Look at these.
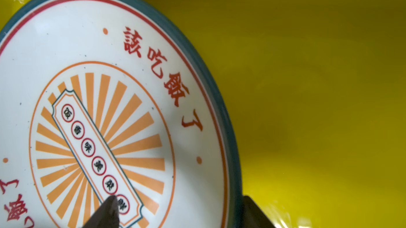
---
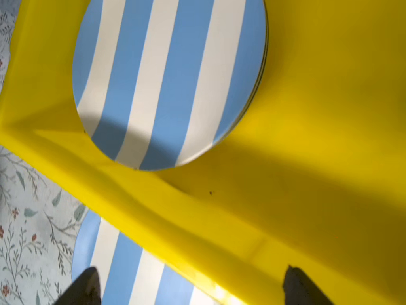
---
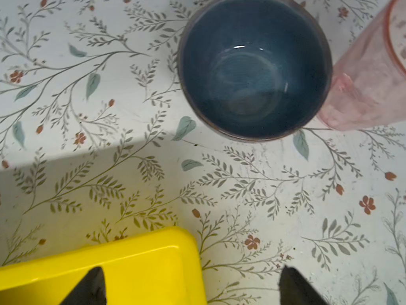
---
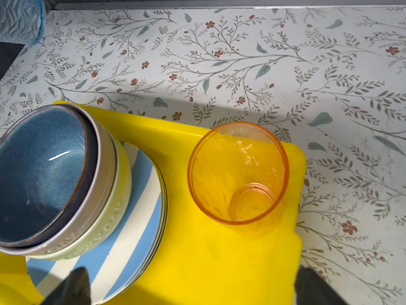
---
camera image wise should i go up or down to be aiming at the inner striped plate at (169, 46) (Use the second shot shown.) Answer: Up.
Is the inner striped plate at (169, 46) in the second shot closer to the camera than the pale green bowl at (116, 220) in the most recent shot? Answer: Yes.
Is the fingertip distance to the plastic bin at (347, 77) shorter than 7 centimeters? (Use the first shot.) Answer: No.
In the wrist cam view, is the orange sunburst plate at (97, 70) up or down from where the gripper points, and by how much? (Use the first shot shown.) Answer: 4.4 centimeters up.
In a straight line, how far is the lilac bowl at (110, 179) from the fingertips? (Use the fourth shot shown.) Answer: 19.9 centimeters.
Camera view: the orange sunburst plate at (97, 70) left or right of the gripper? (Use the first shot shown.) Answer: Left.
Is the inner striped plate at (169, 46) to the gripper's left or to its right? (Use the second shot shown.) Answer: Left.
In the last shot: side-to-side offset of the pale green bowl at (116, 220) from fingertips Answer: 8.3 centimeters left.
